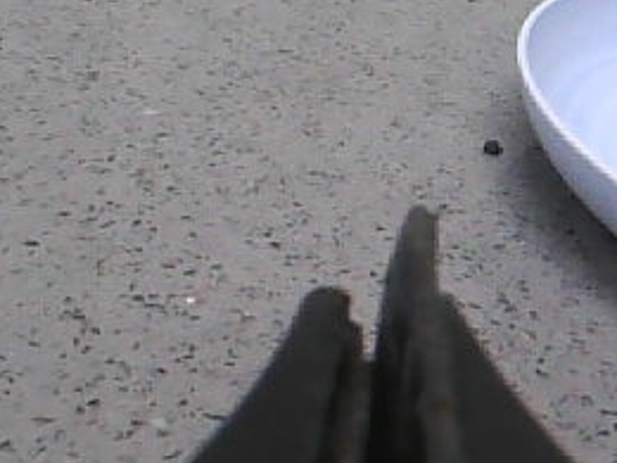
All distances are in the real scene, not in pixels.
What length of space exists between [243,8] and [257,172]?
0.370 feet

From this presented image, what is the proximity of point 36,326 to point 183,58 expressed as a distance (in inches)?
5.40

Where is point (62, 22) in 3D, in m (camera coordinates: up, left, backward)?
(0.065, 0.077, -0.365)

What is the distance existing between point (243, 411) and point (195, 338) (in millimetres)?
153

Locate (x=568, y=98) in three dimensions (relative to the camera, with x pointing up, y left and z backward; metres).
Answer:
(0.040, -0.078, -0.342)

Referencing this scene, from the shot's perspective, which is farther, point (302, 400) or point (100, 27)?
point (100, 27)

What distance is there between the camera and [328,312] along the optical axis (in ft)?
0.37

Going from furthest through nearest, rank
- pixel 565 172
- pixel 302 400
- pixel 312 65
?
pixel 312 65 > pixel 565 172 > pixel 302 400

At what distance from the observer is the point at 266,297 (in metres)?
0.26

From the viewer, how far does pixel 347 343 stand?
0.11 m

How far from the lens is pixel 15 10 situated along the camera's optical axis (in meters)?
0.37

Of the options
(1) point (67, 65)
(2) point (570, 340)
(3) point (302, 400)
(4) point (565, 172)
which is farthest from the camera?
(1) point (67, 65)

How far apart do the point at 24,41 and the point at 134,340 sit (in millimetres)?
144

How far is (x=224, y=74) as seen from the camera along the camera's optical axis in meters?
0.35

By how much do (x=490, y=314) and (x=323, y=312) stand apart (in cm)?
15.6

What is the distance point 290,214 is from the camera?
287 mm

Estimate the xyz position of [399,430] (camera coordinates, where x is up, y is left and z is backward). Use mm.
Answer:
(-17, -8, -99)

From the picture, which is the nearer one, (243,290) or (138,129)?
(243,290)

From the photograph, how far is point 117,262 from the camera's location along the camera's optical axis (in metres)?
0.26

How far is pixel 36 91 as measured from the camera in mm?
325

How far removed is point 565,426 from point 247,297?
0.07m

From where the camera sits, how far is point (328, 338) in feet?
0.35

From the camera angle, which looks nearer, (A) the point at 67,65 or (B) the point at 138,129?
(B) the point at 138,129
